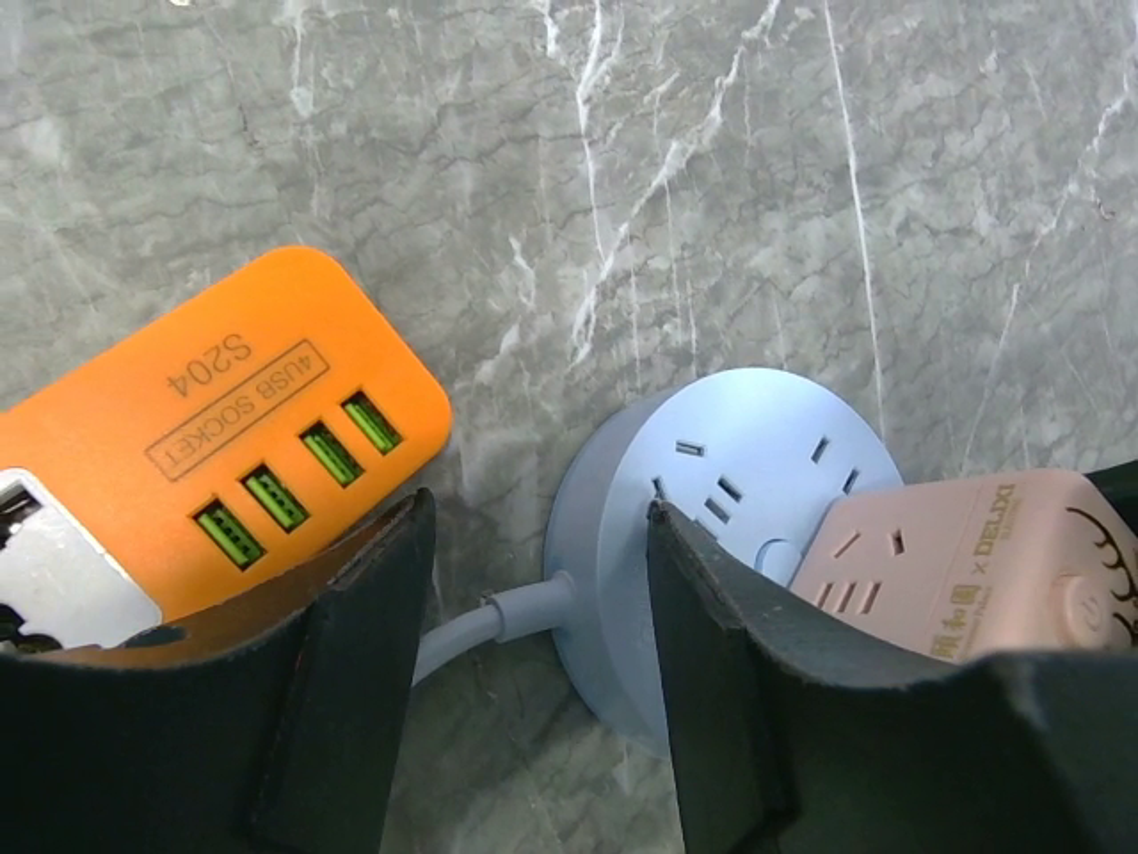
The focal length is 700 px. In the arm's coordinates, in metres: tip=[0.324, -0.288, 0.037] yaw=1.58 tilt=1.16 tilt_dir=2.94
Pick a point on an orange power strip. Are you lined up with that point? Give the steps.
Orange power strip: pixel (191, 463)
Where the gripper would land if it went straight down: (500, 523)
Error right in the image: about -0.067 m
Error up in the image: about 0.004 m
Image right, in the arm's axes = (cos(yaw), sin(yaw)) = (cos(1.58), sin(1.58)) = (-0.009, 1.000)
Image up, in the arm's axes = (-sin(yaw), cos(yaw)) = (-1.000, -0.009)
Move = error right * image right + error up * image up = -0.067 * (-0.009, 1.000) + 0.004 * (-1.000, -0.009) = (-0.003, -0.067) m
Target = tip + move = (0.324, -0.288) + (-0.003, -0.067) = (0.321, -0.355) m
Length of the move = sqrt((-0.003)^2 + (-0.067)^2) = 0.067 m
Lined up (within 0.02 m)? 0.067 >= 0.02, so no
